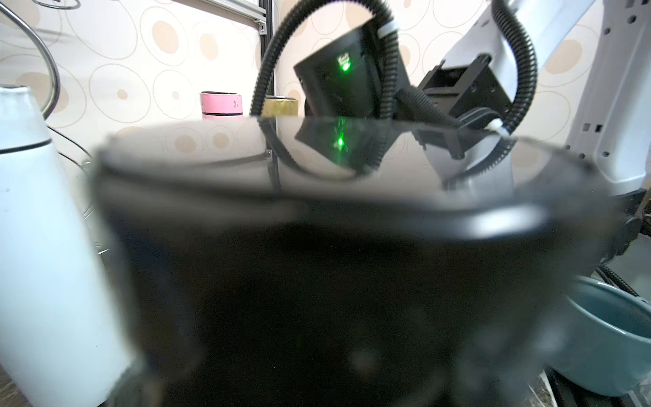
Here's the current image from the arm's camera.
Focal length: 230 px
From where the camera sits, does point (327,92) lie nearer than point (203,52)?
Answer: Yep.
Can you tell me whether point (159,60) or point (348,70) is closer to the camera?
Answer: Point (348,70).
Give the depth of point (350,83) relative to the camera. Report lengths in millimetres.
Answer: 143 millimetres.
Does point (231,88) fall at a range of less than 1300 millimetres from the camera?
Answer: Yep.
